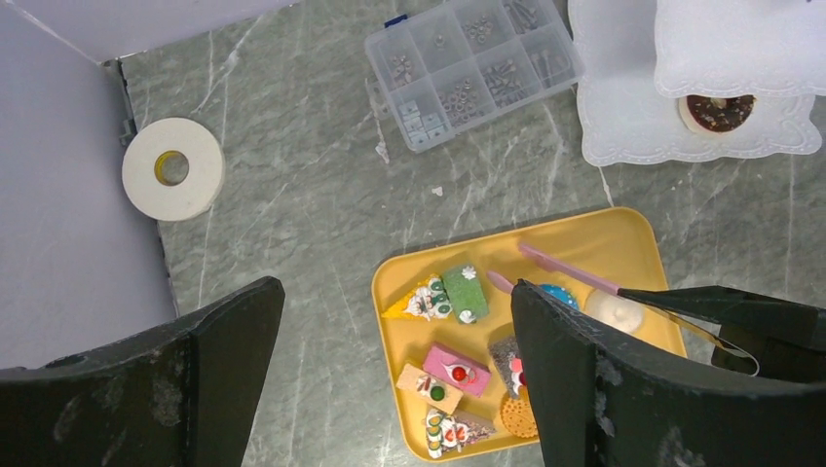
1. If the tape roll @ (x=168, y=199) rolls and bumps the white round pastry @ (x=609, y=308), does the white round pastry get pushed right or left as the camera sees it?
right
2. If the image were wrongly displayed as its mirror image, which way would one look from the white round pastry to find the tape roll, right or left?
right
